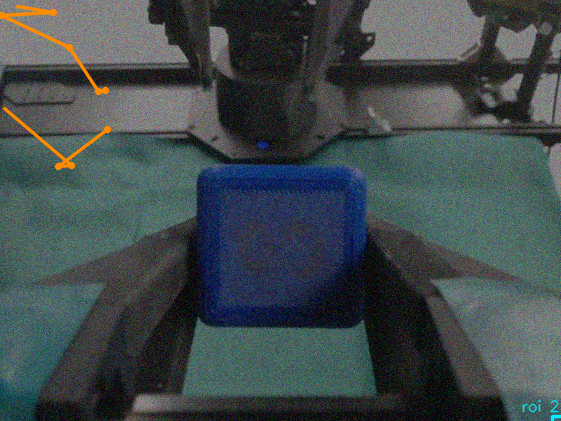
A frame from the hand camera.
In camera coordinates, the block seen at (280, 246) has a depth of 5.5 inches.
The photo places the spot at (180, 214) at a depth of 23.7 inches.
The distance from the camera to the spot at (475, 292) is 3.9 inches.
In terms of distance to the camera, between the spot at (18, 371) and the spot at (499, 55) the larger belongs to the spot at (499, 55).
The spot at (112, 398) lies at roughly 3.6 inches from the camera.
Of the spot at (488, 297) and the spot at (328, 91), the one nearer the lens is the spot at (488, 297).
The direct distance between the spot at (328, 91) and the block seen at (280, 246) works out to 24.3 inches.
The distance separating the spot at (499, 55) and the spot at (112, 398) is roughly 32.4 inches.
